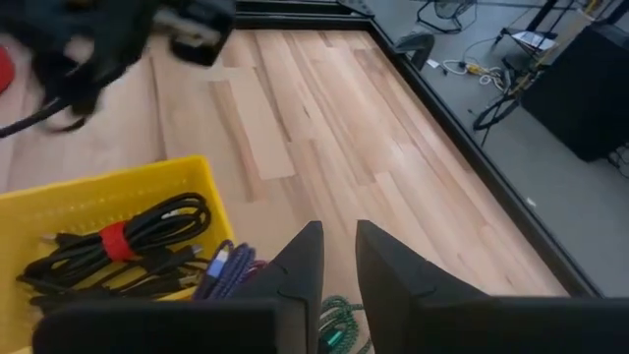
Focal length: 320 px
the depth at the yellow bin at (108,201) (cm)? 25.5 cm
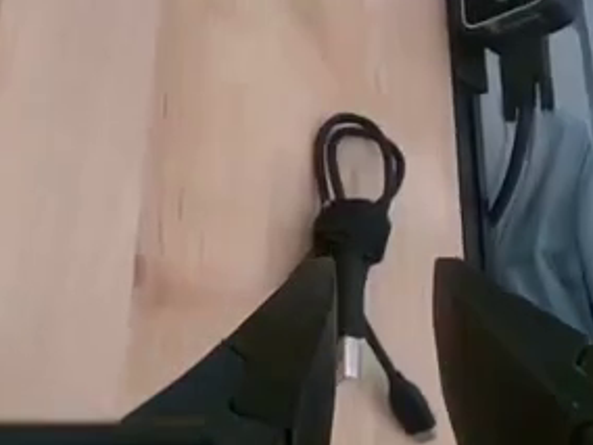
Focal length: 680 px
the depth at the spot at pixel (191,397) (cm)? 6.6 cm
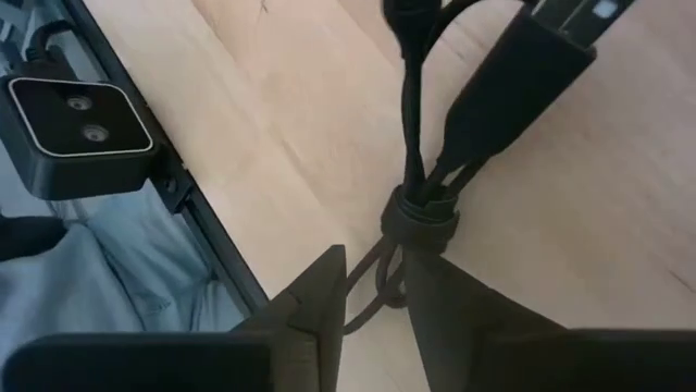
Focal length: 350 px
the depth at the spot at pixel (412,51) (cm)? 8.3 cm
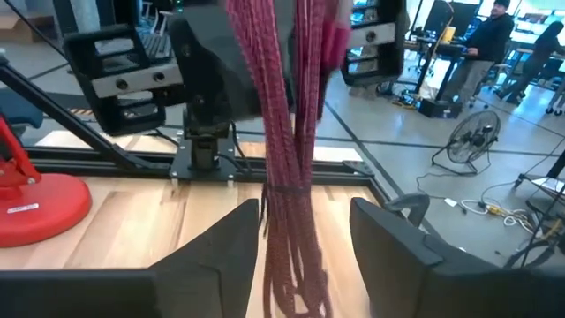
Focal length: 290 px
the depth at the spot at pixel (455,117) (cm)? 438.4 cm
